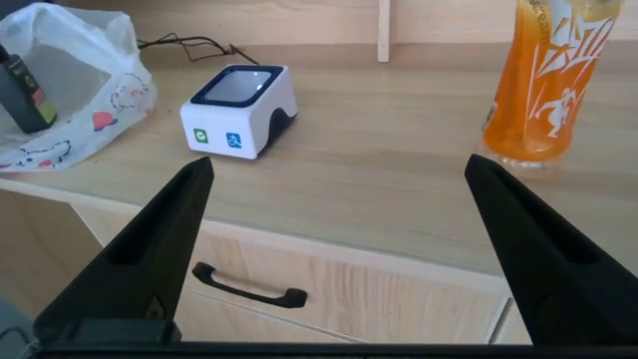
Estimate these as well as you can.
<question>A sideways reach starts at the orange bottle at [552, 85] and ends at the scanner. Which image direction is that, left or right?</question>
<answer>left</answer>
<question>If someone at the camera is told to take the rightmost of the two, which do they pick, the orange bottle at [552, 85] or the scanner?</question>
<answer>the orange bottle</answer>
